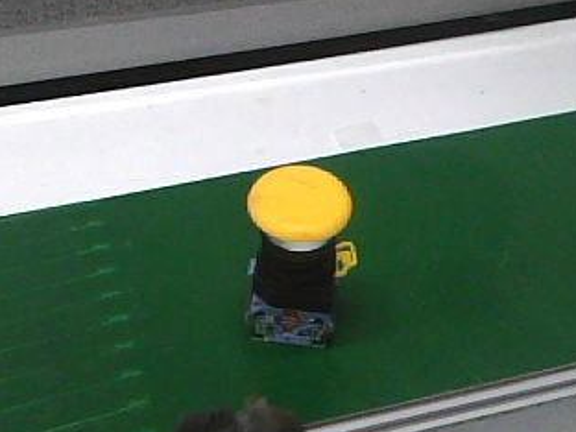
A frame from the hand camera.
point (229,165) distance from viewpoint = 21.9 in
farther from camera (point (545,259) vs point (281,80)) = Point (281,80)
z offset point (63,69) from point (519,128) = 4.3 in
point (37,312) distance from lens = 15.0 in
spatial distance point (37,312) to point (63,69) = 10.0 in
